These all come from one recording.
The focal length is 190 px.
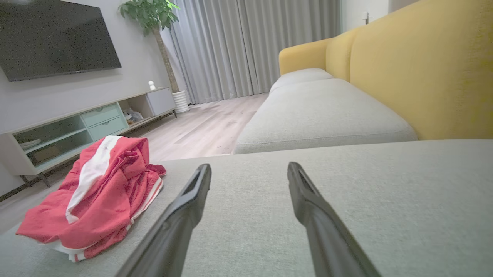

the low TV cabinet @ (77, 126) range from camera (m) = 1.81
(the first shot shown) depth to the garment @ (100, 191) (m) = 0.29
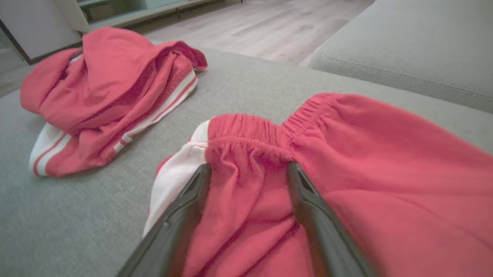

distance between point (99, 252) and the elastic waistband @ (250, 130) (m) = 0.12
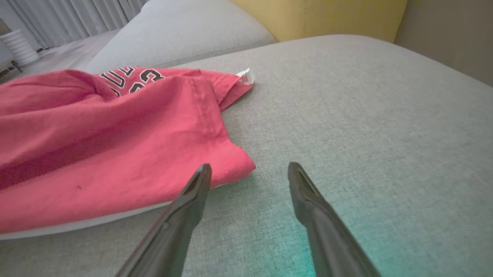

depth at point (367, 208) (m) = 0.11
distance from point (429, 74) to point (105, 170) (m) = 0.33
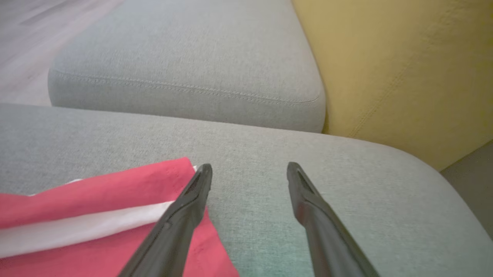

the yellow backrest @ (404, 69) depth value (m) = 0.27
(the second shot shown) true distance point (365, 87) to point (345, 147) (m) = 0.17
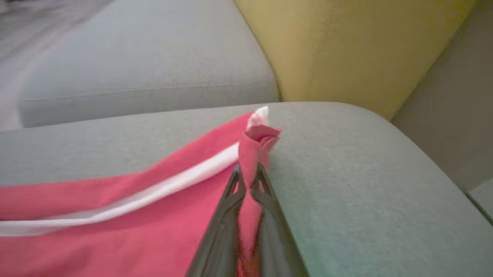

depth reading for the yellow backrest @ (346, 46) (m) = 0.33
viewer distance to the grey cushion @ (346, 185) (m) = 0.19
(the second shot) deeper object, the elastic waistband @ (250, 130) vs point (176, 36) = point (176, 36)
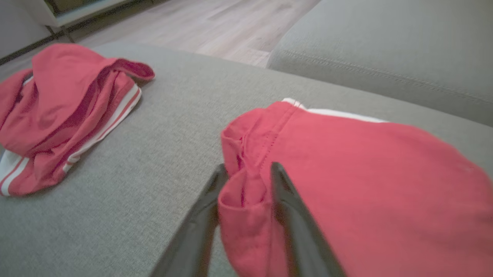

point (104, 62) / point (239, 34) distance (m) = 1.26
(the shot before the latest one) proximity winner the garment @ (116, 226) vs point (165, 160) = garment @ (116, 226)
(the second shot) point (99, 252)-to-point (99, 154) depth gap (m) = 0.04
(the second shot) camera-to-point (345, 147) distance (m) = 0.10
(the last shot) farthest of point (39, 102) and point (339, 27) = point (339, 27)
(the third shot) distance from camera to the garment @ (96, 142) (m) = 0.13
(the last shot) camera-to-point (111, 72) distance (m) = 0.22
